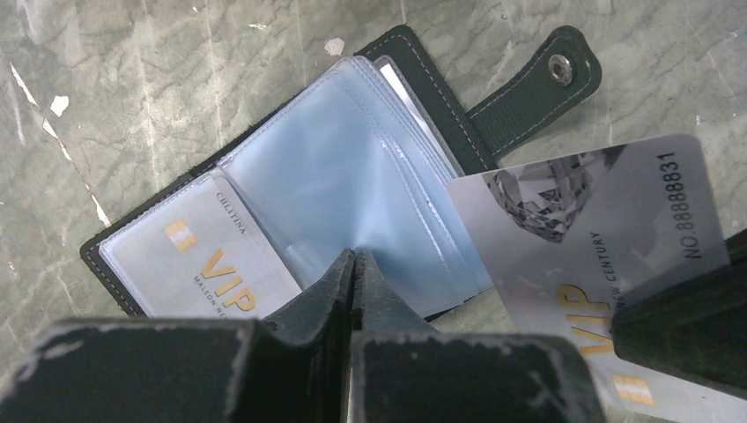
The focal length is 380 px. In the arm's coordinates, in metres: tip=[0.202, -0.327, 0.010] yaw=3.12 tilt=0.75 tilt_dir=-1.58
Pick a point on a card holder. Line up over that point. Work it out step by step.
Card holder: at (440, 101)
Going straight down, the gripper lands at: (357, 254)
Gap right in the picture ≈ 0.031 m
Gap up in the picture ≈ 0.061 m
Picture right, in the arm's axes = (cos(yaw), sin(yaw)) = (cos(3.12), sin(3.12)) = (-1.000, 0.022)
Picture up, in the arm's axes = (-sin(yaw), cos(yaw)) = (-0.022, -1.000)
Move = gap right × picture right + gap up × picture up = 0.031 × (-1.000, 0.022) + 0.061 × (-0.022, -1.000) = (-0.032, -0.060) m
Goal = tip + move = (0.202, -0.327) + (-0.032, -0.060) = (0.170, -0.387) m
Distance to move = √((-0.032)² + (-0.060)²) = 0.068 m
Lined up before the move (within 0.02 m)? 0.068 ≥ 0.02, so no
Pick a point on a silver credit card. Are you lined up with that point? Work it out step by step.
Silver credit card: at (581, 229)
Going straight down, the gripper lands at: (357, 254)
Gap right in the picture ≈ 0.055 m
Gap up in the picture ≈ 0.023 m
Picture right, in the arm's axes = (cos(yaw), sin(yaw)) = (cos(3.12), sin(3.12)) = (-1.000, 0.022)
Picture up, in the arm's axes = (-sin(yaw), cos(yaw)) = (-0.022, -1.000)
Move = gap right × picture right + gap up × picture up = 0.055 × (-1.000, 0.022) + 0.023 × (-0.022, -1.000) = (-0.056, -0.022) m
Goal = tip + move = (0.202, -0.327) + (-0.056, -0.022) = (0.146, -0.349) m
Distance to move = √((-0.056)² + (-0.022)²) = 0.060 m
Lined up (within 0.02 m)? 0.060 ≥ 0.02, so no
